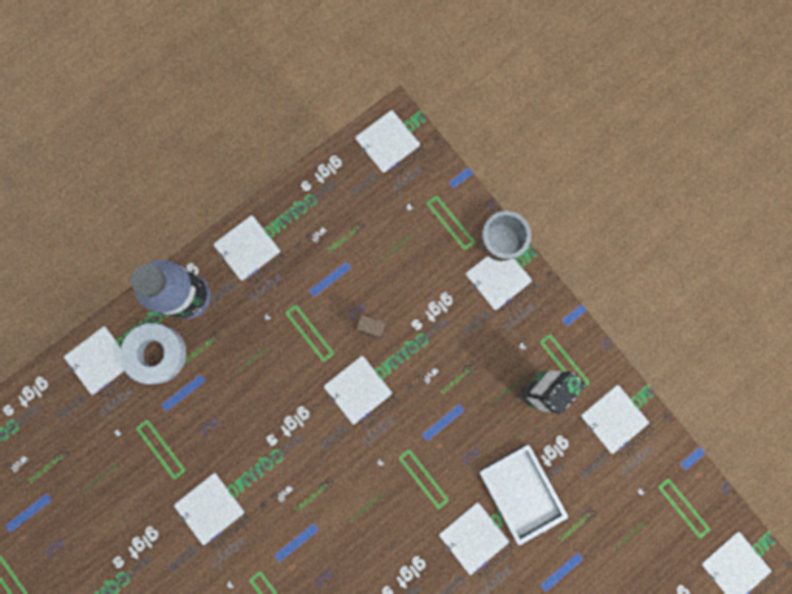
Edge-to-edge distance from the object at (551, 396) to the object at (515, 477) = 4 cm
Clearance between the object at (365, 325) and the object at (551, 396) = 17 cm
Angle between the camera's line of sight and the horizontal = 83°
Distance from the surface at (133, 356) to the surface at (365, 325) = 27 cm
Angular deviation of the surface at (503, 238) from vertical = 90°
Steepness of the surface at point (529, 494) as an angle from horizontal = 0°
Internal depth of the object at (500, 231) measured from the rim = 4 cm
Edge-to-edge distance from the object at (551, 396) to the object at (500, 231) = 13 cm
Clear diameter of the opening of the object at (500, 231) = 5 cm
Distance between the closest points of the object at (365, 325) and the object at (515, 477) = 19 cm
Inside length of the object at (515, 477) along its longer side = 8 cm
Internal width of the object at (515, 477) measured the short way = 6 cm
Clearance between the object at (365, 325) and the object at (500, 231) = 15 cm
